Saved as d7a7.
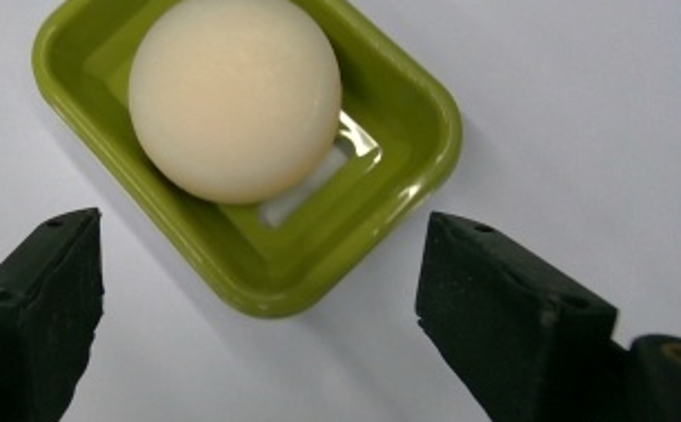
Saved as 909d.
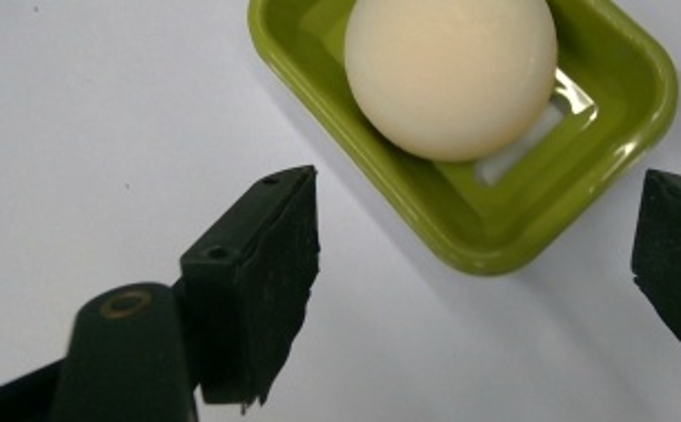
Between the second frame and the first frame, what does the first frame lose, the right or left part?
left
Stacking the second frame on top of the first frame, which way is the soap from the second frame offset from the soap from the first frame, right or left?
right
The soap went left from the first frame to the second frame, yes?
no
